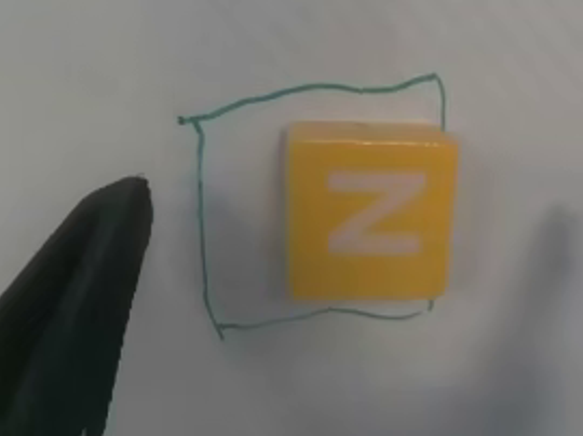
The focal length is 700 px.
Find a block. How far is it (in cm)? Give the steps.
Pixel: (368, 169)
Opposite edges: (288, 210), (452, 210)
Apparent size = 452 - 288 = 164 px
True size: about 3.0 cm
Depth = focal length * true size / apparent size = 700 * 3.0 / 164 = 12.8 cm
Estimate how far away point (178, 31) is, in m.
0.13
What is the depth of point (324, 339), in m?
0.15
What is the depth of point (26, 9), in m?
0.12
